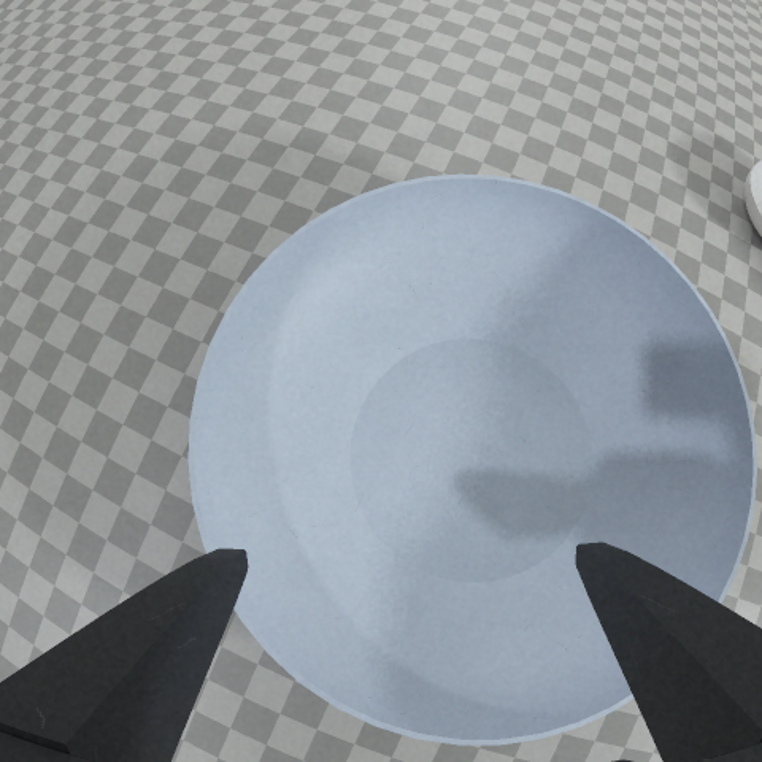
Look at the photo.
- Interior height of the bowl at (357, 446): 2.2 inches
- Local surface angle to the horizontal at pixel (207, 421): 80 degrees
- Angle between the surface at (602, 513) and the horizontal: 24 degrees
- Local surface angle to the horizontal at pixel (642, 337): 40 degrees
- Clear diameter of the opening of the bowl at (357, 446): 8.9 inches
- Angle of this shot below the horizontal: 73 degrees
